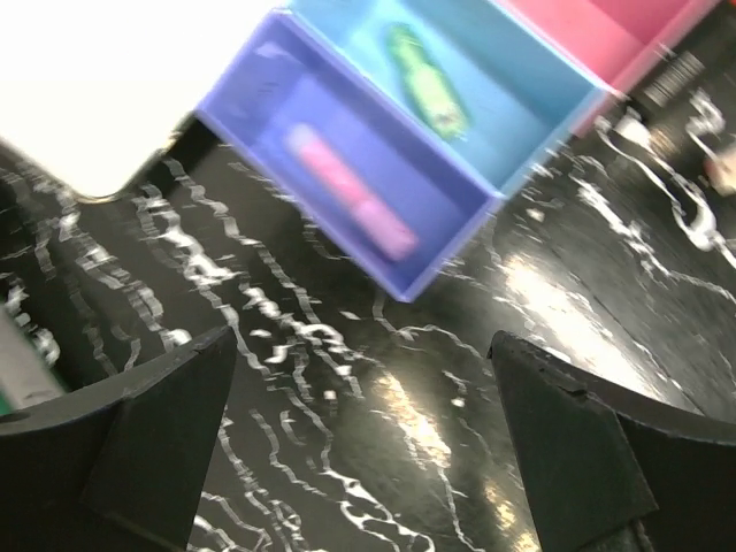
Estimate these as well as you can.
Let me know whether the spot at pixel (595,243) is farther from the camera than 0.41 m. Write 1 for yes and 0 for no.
0

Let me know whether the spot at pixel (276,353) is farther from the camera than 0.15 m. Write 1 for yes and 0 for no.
1

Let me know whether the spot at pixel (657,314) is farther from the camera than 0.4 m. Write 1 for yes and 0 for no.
0

